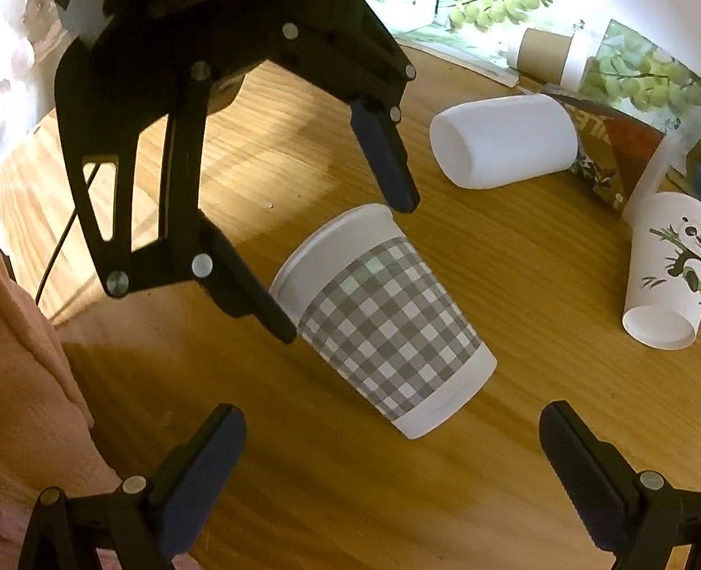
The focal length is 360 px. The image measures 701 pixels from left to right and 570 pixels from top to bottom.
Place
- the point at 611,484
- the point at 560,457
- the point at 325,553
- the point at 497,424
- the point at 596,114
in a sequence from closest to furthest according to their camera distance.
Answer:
1. the point at 611,484
2. the point at 560,457
3. the point at 325,553
4. the point at 497,424
5. the point at 596,114

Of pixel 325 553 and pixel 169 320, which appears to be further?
pixel 169 320

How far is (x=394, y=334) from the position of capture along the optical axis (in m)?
0.125

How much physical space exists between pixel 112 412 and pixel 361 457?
0.150 m

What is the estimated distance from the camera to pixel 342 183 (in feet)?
0.767

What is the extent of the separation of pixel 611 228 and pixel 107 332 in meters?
0.360

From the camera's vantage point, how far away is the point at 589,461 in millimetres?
65

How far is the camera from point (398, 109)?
148 mm

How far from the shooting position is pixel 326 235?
13.2cm

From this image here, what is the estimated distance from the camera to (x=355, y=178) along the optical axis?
23.6cm

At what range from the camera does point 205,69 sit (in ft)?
0.289

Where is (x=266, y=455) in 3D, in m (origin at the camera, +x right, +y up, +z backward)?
(-0.044, -0.083, -0.160)

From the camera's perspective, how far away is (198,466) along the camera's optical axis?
78 mm

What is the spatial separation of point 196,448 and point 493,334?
156 millimetres

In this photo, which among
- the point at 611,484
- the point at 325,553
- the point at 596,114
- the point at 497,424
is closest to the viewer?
the point at 611,484

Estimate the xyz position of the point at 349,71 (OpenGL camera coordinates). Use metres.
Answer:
(-0.003, 0.086, -0.125)

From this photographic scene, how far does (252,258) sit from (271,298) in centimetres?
9.7

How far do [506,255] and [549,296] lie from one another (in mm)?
37

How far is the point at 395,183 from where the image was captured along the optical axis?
0.523 feet

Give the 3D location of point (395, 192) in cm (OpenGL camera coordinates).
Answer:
(2.0, 4.3, -16.4)

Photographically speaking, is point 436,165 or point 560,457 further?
point 436,165

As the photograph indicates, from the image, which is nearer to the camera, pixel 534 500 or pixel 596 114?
pixel 534 500

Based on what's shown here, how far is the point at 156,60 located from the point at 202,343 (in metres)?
0.149
